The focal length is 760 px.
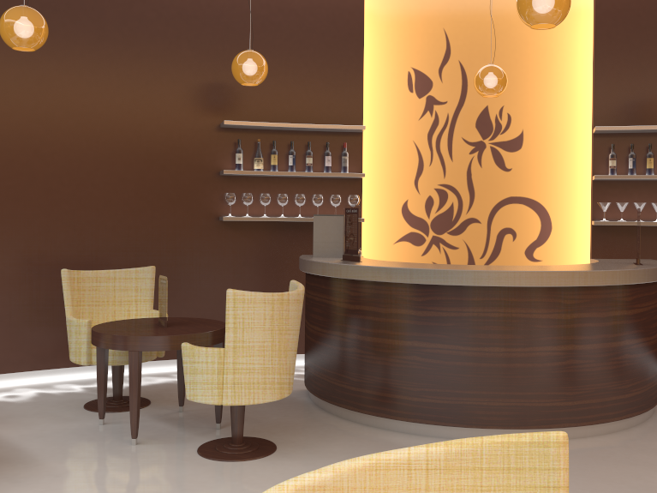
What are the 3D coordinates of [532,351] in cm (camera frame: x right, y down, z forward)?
(130, 67, 480)

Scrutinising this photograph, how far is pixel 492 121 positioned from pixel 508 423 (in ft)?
13.1

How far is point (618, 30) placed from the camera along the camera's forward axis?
6.95 meters

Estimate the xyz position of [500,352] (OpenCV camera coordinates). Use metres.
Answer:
(1.09, 0.67, 4.80)

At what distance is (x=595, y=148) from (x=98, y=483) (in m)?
5.22

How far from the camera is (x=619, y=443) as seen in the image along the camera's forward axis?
4803 millimetres

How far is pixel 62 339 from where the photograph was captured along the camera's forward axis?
21.8ft

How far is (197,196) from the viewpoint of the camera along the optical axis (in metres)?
7.07

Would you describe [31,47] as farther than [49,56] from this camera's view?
No

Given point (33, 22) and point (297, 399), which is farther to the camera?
point (297, 399)

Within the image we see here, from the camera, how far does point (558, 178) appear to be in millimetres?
7849

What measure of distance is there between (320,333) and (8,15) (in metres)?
2.98

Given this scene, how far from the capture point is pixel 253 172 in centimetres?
695

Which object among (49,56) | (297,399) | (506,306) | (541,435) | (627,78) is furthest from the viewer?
(627,78)

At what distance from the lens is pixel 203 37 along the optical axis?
7020 millimetres

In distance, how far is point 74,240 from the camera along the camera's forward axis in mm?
6659

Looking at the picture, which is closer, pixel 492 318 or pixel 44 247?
pixel 492 318

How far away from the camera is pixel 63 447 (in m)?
4.78

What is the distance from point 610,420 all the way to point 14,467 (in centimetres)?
367

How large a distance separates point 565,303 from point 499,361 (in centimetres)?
56

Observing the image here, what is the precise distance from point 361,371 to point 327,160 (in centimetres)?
257

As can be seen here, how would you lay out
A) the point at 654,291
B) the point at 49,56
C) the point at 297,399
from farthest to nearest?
the point at 49,56
the point at 297,399
the point at 654,291

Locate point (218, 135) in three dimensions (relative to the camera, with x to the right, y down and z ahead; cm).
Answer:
(-102, -103, 710)
